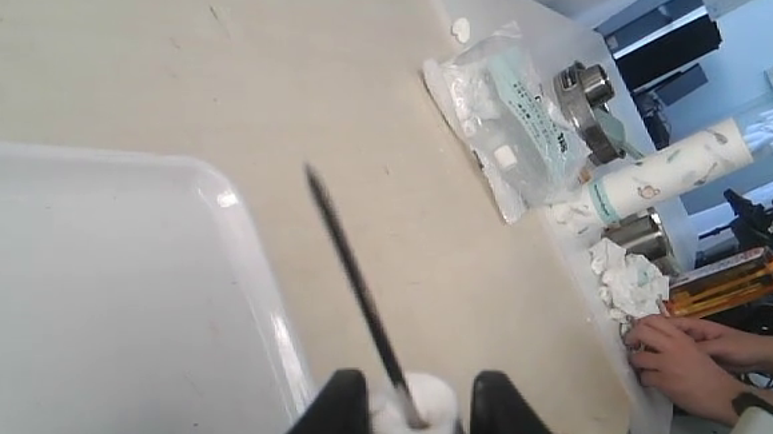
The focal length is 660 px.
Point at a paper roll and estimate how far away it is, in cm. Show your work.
Location: (657, 178)
Edge pixels: (638, 159), (657, 202)
Size in the image = √((657 − 638)² + (202 − 159)²) = 47 px
Real size ≈ 6.2 cm
Depth = focal length × real size / size in the image = 660 × 6.2 / 47 = 87.1 cm
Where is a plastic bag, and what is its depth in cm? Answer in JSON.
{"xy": [503, 111], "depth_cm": 78.5}
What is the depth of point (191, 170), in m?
0.36
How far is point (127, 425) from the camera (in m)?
0.27
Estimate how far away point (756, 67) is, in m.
4.85
